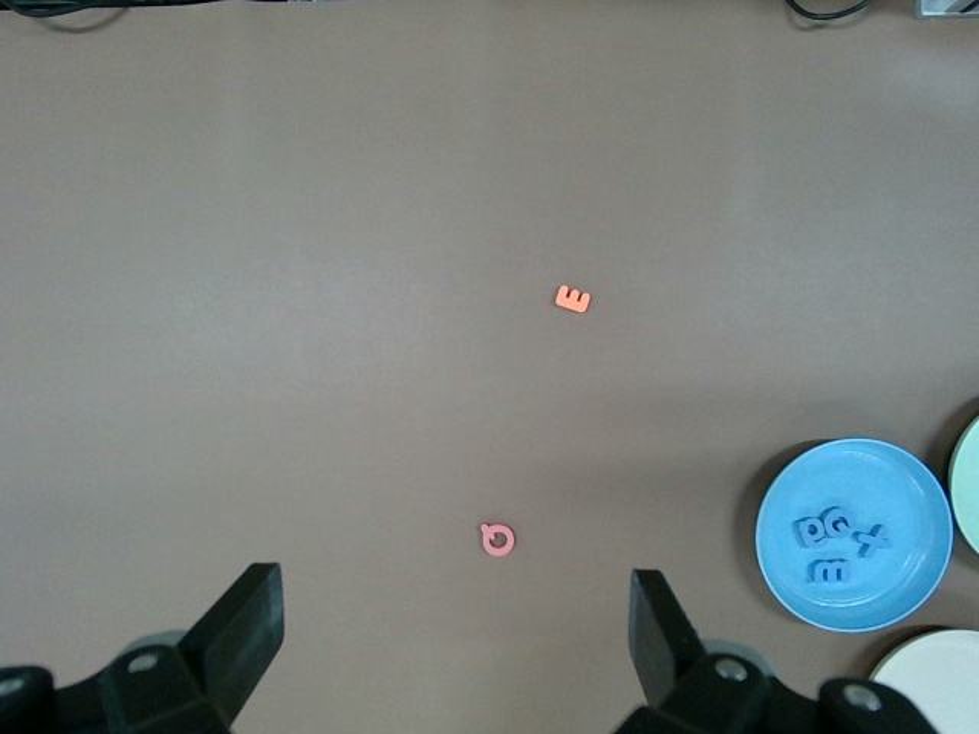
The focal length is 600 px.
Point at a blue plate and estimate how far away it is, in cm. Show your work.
Pixel: (854, 519)
Edge pixels: (784, 605), (923, 465)
Span in pixels = √((923 - 784)² + (605 - 465)²) = 197 px
Physical span ≈ 19.8 cm
Depth = focal length × physical span / span in pixels = 600 × 19.8 / 197 = 60.3 cm
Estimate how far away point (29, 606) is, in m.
0.624
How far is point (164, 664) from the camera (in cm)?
10.4
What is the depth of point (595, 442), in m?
0.615
